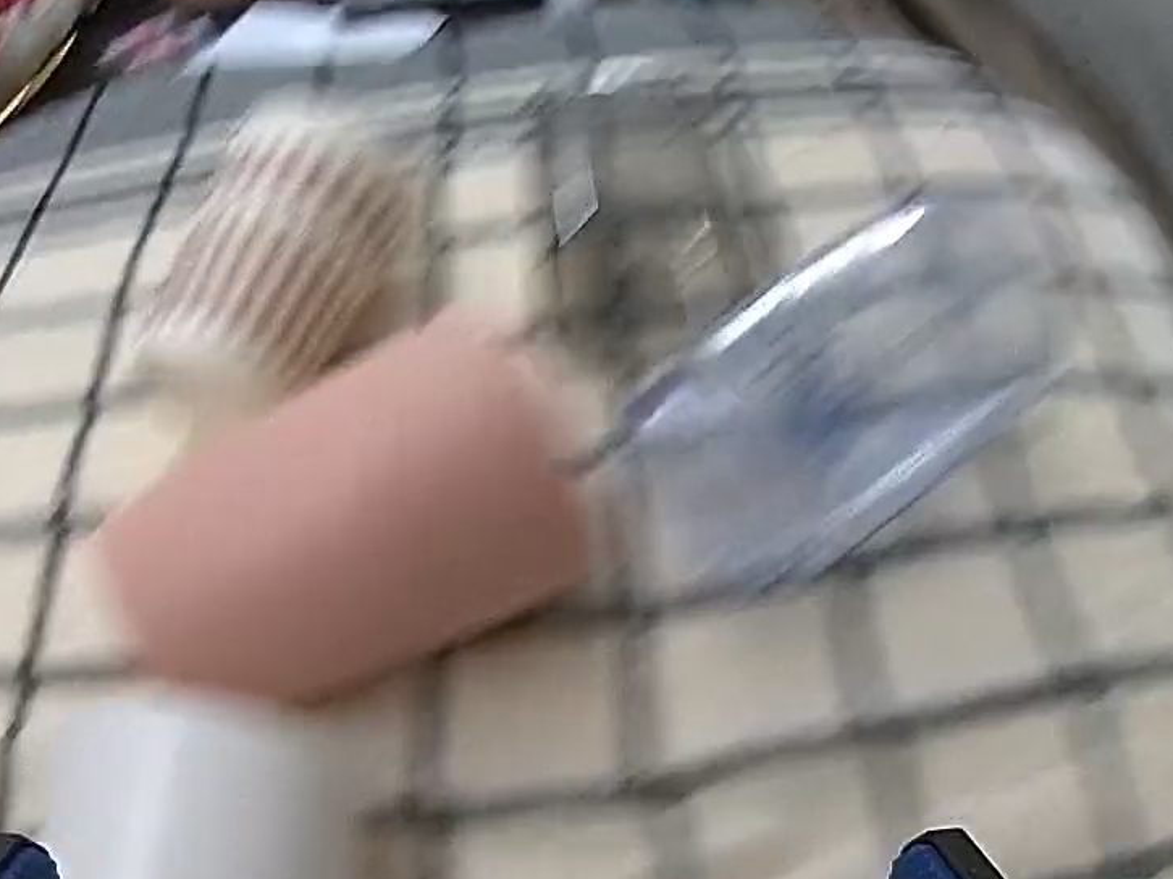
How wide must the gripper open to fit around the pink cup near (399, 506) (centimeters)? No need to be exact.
7 centimeters
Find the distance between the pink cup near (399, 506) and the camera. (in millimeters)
214 millimeters
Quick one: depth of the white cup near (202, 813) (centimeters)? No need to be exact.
18 centimeters
